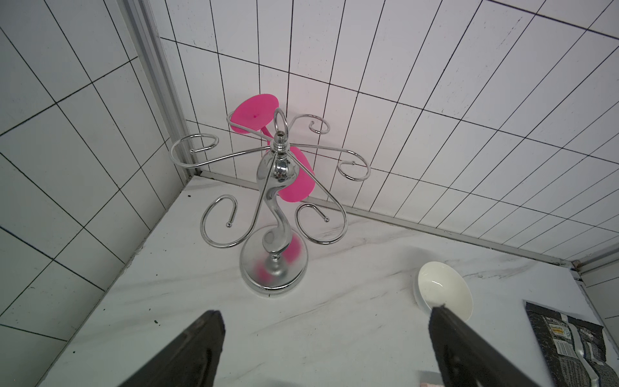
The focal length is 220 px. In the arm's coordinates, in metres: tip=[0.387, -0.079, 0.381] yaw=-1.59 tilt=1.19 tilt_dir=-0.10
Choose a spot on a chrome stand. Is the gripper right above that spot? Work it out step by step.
Chrome stand: pixel (274, 253)
Spot straight below the gripper: (273, 375)
Error right in the picture ≈ -0.024 m
Error up in the picture ≈ 0.172 m
Picture right, in the arm's axes = (cos(yaw), sin(yaw)) = (cos(-1.59), sin(-1.59)) = (-0.019, -1.000)
Picture up, in the arm's axes = (-sin(yaw), cos(yaw)) = (1.000, -0.019)
Move = error right × picture right + error up × picture up = -0.024 × (-0.019, -1.000) + 0.172 × (1.000, -0.019) = (0.172, 0.021) m
New position = tip + move = (0.387, -0.079) + (0.172, 0.021) = (0.559, -0.058) m
Length of the move = √(0.172² + 0.021²) = 0.173 m
Lined up (within 0.02 m)? 0.173 ≥ 0.02, so no
